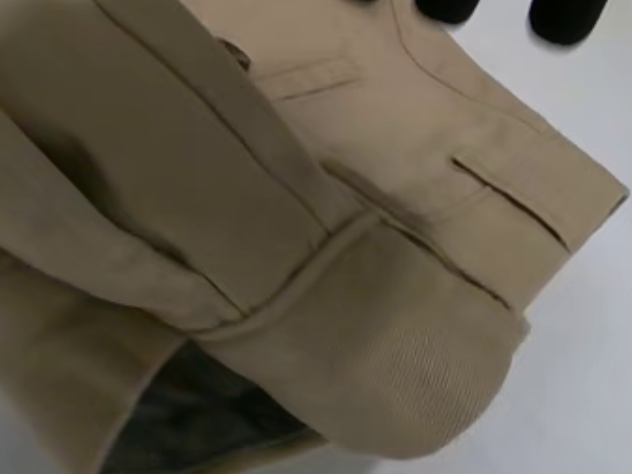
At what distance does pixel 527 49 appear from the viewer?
427 millimetres

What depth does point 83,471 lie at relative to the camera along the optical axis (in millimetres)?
165

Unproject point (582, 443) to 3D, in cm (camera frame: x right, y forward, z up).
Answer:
(9.0, 26.4, -6.9)

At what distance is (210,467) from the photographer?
0.189m

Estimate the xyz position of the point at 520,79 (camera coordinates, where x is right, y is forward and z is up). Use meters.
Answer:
(0.109, 0.397, 0.085)

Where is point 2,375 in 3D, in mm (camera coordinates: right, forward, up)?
(-74, 173, -33)

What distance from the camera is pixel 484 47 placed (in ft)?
1.307

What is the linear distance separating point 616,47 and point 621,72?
3.0cm

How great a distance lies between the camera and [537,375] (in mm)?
271

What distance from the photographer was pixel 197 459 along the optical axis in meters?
0.189

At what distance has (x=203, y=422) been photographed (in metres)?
0.195

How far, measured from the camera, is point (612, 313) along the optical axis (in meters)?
0.315

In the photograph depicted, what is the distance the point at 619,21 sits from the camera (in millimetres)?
537

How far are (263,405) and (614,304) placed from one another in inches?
7.11
